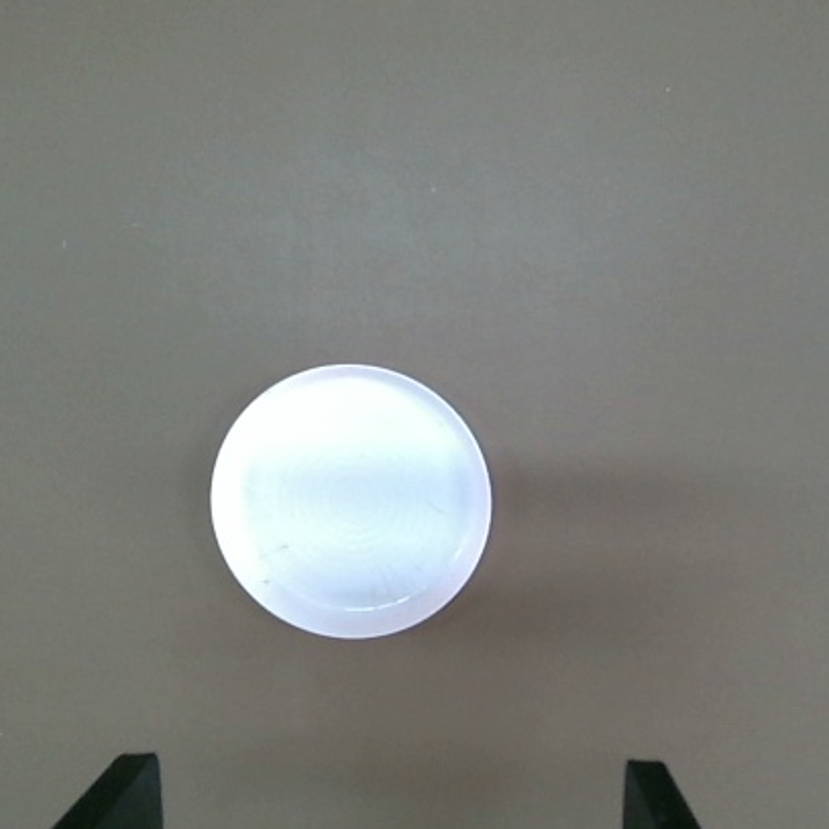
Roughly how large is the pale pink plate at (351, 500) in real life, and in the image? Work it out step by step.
Real span ≈ 18.7 cm
Edge pixels: (210, 502), (491, 502)
Span in the image = 491 - 210 = 281 px
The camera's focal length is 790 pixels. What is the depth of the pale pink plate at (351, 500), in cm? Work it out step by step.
Depth = focal length * real span / span in the image = 790 * 18.7 / 281 = 52.6 cm
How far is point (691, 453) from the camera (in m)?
0.533
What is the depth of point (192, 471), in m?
0.534
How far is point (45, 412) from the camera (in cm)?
52.5
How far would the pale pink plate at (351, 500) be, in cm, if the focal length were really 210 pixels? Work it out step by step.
Depth = focal length * real span / span in the image = 210 * 18.7 / 281 = 14.0 cm
